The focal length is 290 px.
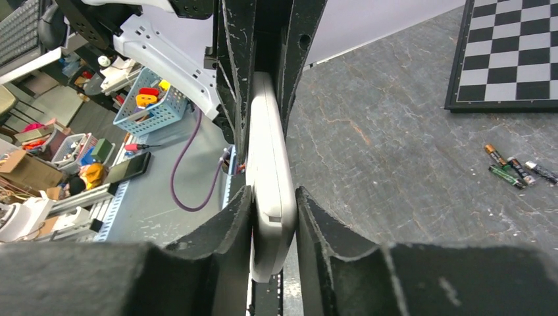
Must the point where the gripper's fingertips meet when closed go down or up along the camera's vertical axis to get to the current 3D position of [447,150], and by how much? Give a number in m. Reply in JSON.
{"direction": "up", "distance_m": 0.030}

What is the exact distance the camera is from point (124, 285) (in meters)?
0.031

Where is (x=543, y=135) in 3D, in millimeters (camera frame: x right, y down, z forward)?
(354, -32, 376)

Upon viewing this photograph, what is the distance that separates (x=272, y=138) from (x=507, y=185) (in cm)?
37.0

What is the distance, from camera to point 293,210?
0.386 ft

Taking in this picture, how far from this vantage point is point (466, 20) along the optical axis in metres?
0.533

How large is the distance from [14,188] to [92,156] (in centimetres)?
73.5

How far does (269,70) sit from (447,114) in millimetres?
388

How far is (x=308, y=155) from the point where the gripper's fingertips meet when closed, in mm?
401

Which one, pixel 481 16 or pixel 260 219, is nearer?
pixel 260 219

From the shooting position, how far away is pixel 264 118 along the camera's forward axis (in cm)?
15.8

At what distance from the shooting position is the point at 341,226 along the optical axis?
0.306ft

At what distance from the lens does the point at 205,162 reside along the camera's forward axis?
67.4cm

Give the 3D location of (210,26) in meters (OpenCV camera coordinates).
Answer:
(-0.168, -0.336, 0.715)

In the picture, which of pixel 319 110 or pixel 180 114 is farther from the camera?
pixel 180 114

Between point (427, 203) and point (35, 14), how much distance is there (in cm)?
88.1

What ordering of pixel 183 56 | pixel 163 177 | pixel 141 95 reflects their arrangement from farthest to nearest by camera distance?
pixel 141 95
pixel 163 177
pixel 183 56

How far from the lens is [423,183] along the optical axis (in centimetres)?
41.2

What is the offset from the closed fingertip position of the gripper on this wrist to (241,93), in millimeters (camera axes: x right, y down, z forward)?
(-21, -57, 25)

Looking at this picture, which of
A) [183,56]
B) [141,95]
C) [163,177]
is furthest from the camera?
[141,95]

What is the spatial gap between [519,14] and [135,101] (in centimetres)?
99.1

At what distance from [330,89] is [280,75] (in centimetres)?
47.6

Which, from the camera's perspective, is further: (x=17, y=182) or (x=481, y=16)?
(x=17, y=182)

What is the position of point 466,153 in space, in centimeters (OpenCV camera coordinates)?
(27.4, -0.8, 40.8)

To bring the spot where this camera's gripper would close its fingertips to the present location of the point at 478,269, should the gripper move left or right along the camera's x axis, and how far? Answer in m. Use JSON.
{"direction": "right", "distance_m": 0.025}

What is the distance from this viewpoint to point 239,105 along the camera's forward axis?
181 millimetres

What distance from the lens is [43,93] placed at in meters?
4.423
